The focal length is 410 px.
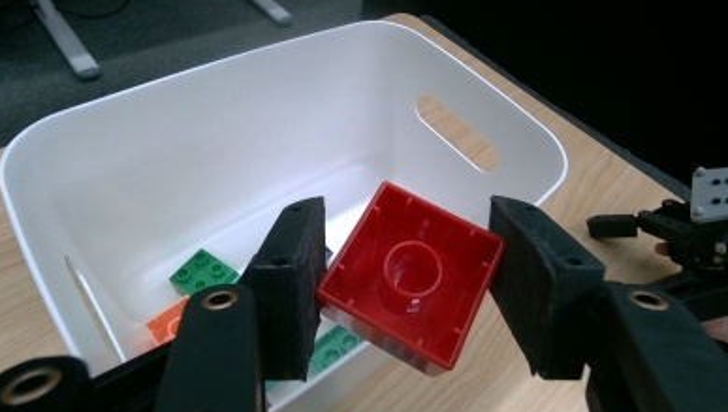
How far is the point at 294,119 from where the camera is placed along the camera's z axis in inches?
12.33

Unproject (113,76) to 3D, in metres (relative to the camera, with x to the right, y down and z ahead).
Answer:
(-0.827, -0.429, 1.339)

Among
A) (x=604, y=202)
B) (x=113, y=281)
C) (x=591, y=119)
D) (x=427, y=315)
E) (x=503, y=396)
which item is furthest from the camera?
(x=591, y=119)

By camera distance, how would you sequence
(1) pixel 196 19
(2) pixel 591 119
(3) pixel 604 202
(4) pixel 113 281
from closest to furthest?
(4) pixel 113 281 → (3) pixel 604 202 → (2) pixel 591 119 → (1) pixel 196 19

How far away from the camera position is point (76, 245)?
0.750 feet

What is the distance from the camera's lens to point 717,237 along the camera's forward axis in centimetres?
27.0

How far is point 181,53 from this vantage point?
1.466 m

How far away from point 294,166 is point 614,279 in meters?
0.309

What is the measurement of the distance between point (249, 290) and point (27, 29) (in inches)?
73.71

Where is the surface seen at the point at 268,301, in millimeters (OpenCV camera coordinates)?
(-18, 18, 75)

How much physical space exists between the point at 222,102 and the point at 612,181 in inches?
16.54

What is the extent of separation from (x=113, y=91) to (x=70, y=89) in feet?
0.404

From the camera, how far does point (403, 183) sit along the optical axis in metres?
0.381

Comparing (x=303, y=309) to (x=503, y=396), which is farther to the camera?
(x=503, y=396)

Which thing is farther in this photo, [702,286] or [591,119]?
[591,119]

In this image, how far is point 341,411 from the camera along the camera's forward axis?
0.275 metres

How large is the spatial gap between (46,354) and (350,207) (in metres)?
0.243

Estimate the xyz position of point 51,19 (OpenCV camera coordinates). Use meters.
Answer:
(-1.058, -0.631, 1.372)

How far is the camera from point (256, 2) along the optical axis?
171.7 cm

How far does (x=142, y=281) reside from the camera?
0.972 feet

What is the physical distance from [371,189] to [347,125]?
0.065m

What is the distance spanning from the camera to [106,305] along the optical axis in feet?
0.750

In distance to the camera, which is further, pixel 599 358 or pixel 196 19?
pixel 196 19
